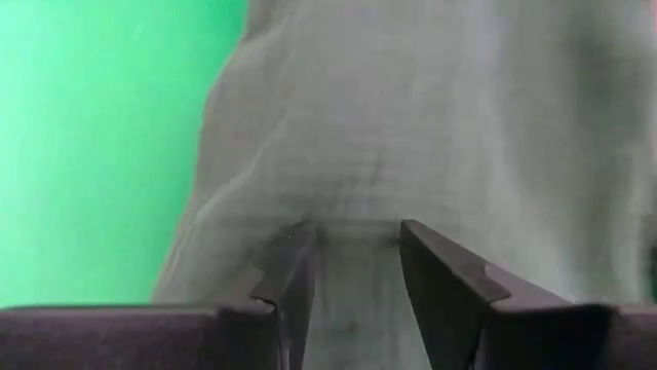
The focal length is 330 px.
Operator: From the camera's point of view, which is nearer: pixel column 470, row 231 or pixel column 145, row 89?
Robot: pixel column 470, row 231
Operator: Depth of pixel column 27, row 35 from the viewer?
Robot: ~15.0 centimeters
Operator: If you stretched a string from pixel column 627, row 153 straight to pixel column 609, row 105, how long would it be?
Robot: ~2.4 centimeters
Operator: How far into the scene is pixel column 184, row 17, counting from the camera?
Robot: ~16.4 centimeters
